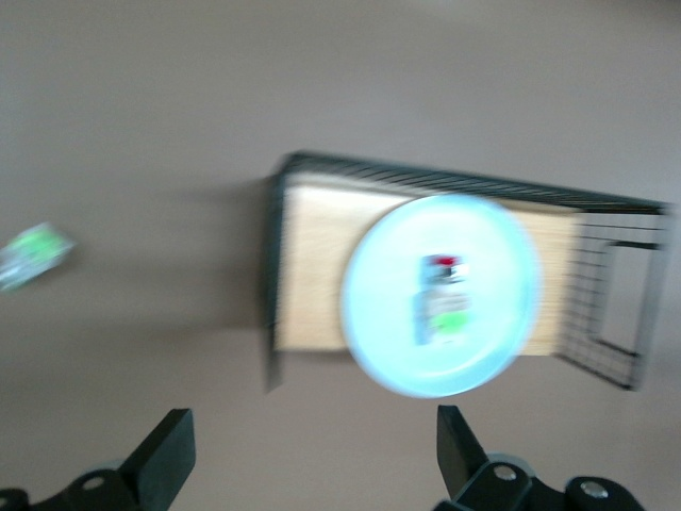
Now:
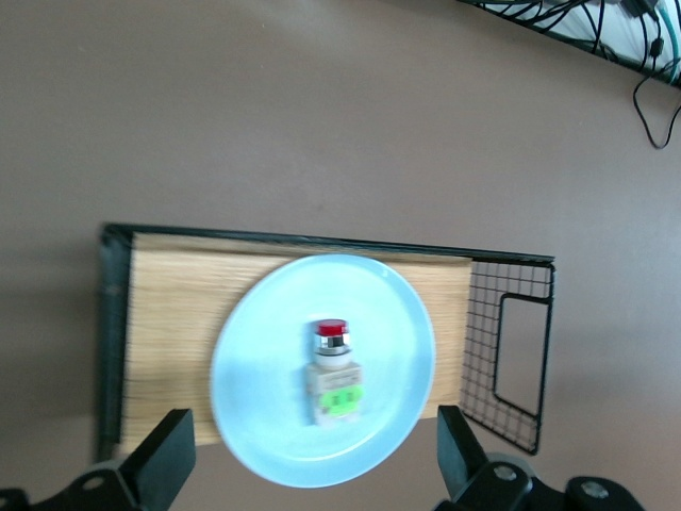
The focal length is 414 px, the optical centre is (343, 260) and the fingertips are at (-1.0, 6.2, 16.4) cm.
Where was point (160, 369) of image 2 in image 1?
[302, 284]
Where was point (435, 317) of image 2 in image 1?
[539, 263]
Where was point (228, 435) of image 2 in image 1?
[352, 343]
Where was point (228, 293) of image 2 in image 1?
[359, 224]
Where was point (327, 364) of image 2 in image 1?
[439, 291]
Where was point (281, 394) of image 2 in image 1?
[398, 315]
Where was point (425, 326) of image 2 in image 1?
[530, 269]
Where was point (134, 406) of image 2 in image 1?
[283, 312]
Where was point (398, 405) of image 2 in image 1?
[500, 337]
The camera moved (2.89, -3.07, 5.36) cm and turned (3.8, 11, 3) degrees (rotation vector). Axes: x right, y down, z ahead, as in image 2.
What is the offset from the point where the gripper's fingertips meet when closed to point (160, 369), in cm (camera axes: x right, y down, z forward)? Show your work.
Same point in image 1: (302, 284)
Lens distortion: small
With the camera's turn undone = (302, 284) rotated by (-3.8, -11, -3) degrees = (221, 318)
Disparity in x = 221 − 160 = 61 px
Pixels from centre = 221 − 343 = -122 px
Depth = (focal length × move right − pixels from centre × move ahead) ÷ disparity = (414 × 2.89 − (-122) × 5.36) ÷ 61 = (1196.46 − (-653.92)) ÷ 61 = 1850.38 ÷ 61 = 30.3 cm
Right of the camera ≈ -13.6 cm
Down from the camera ≈ 8.1 cm
Offset = (right, down, depth) − fingertips = (-13.6, 8.1, 30.3) − (-1.0, 6.2, 16.4) = (-12.6, 1.9, 13.9) cm
If I closed now, would that point be between the fingertips? no
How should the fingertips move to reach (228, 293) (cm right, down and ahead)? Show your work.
Same point in image 1: (359, 224)
Lens distortion: small
With the camera's turn undone = (359, 224) rotated by (-3.8, -11, -3) degrees = (278, 253)
Disparity in x = 278 − 228 = 50 px
Pixels from centre = 278 − 343 = -65 px
Depth = (focal length × move right − pixels from centre × move ahead) ÷ disparity = (414 × 2.89 − (-65) × 5.36) ÷ 50 = (1196.46 − (-348.4)) ÷ 50 = 1544.86 ÷ 50 = 30.9 cm
Right of the camera = (x − centre x) × depth ÷ focal length = (228 − 343) × 30.9 ÷ 414 = -8.6 cm
Down from the camera = (y − centre y) × depth ÷ focal length = (293 − 260) × 30.9 ÷ 414 = 2.5 cm
Offset = (right, down, depth) − fingertips = (-8.6, 2.5, 30.9) − (-1.0, 6.2, 16.4) = (-7.6, -3.7, 14.5) cm
If I closed now, would that point be between the fingertips? no
